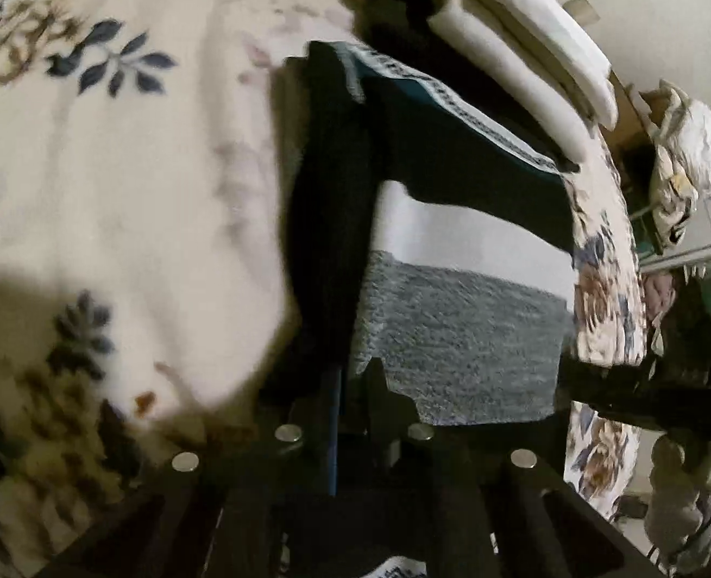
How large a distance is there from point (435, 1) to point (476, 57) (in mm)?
56

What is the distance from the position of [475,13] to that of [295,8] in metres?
0.133

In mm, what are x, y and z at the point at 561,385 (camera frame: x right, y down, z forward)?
(168, 80, 225)

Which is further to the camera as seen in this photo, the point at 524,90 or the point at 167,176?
the point at 524,90

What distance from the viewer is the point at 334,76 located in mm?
146

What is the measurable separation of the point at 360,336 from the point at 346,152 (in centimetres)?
8.1

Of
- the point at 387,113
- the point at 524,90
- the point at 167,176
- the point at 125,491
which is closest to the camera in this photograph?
the point at 125,491

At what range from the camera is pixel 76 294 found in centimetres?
9.3

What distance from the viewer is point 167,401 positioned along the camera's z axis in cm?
10.6

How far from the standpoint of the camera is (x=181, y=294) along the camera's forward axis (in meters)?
0.117

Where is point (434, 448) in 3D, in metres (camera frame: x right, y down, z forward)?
(0.019, 0.039, 0.073)

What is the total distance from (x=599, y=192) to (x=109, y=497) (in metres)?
0.610

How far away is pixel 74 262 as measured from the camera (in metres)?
0.094

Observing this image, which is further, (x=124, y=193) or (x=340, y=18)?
(x=340, y=18)

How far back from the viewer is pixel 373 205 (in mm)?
137

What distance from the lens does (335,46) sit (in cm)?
14.8

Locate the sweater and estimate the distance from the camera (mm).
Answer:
(460,335), 146 mm

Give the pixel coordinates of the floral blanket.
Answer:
(102, 183)

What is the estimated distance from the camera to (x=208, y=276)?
123 millimetres
